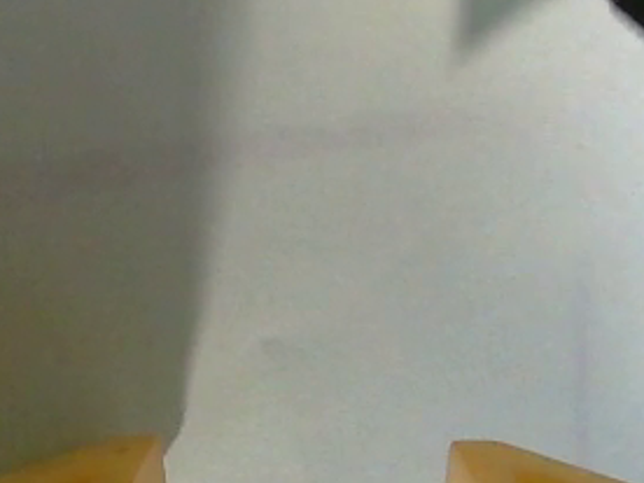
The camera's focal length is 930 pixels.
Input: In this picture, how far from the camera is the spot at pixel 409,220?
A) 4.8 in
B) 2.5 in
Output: A
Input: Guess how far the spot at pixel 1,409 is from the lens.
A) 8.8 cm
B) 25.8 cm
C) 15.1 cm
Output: A
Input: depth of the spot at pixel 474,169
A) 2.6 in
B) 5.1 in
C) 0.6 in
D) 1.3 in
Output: B
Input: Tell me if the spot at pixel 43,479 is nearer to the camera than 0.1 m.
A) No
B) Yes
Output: B
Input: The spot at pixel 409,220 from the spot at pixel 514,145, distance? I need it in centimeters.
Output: 2.4 cm.
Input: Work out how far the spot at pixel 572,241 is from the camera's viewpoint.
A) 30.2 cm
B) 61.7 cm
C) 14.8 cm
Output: C
